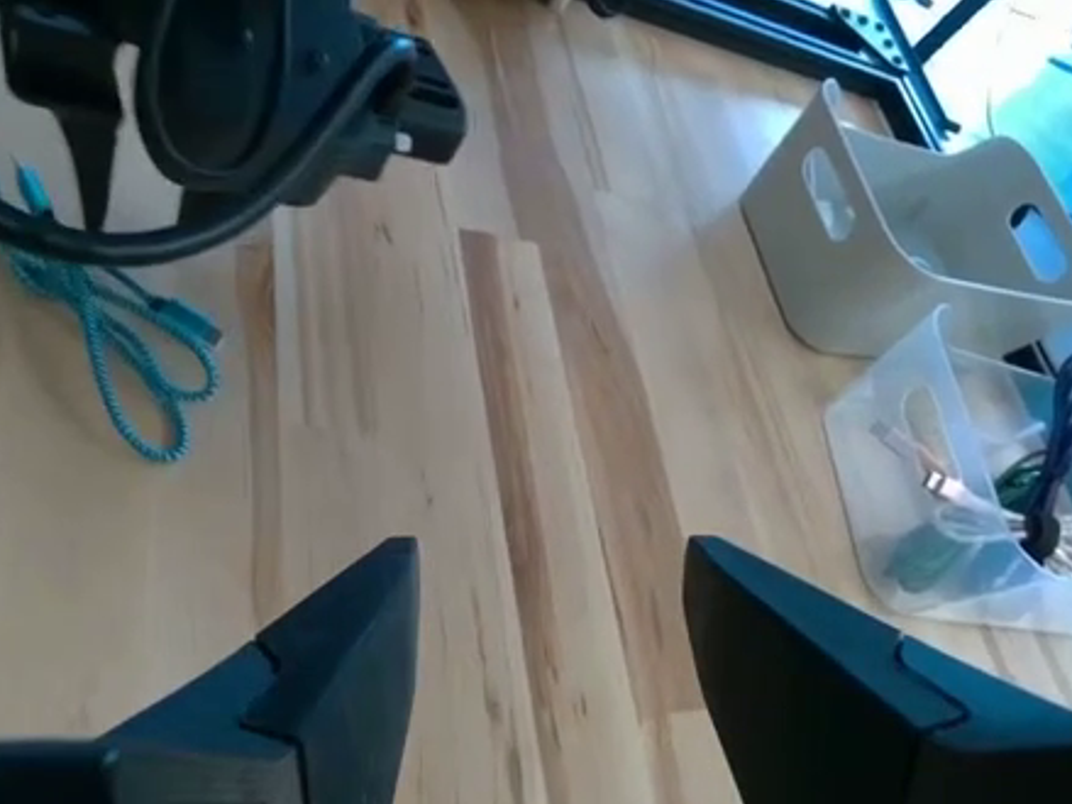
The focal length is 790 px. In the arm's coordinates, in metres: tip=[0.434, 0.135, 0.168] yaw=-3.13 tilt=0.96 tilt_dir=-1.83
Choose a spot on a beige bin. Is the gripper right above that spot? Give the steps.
Beige bin: at (855, 221)
Spot straight below the gripper: (327, 760)
Gap right in the image ~ 0.234 m
Gap up in the image ~ 0.263 m
Image right, in the arm's axes = (cos(yaw), sin(yaw)) = (cos(-3.13), sin(-3.13)) = (-1.000, -0.012)
Image up, in the arm's axes = (-sin(yaw), cos(yaw)) = (0.012, -1.000)
Move = gap right * image right + gap up * image up = 0.234 * (-1.000, -0.012) + 0.263 * (0.012, -1.000) = (-0.231, -0.266) m
Goal = tip + move = (0.434, 0.135) + (-0.231, -0.266) = (0.203, -0.131) m
Distance to move = sqrt((-0.231)**2 + (-0.266)**2) = 0.352 m
Lined up (within 0.02 m)? 0.352 >= 0.02, so no
